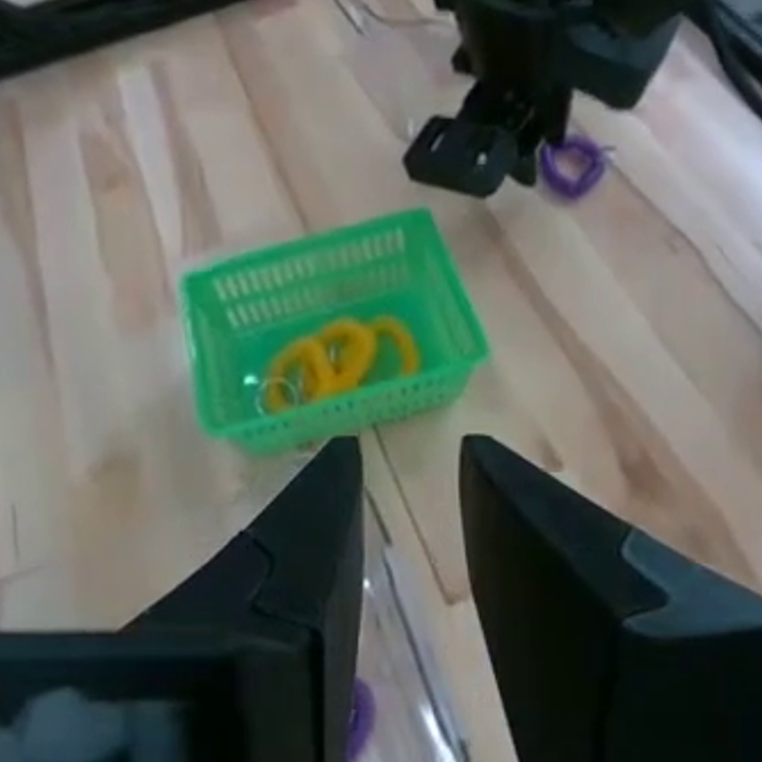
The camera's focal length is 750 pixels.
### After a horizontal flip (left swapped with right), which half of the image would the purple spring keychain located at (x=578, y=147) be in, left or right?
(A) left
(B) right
A

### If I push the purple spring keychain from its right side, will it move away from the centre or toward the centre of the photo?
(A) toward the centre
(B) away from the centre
A

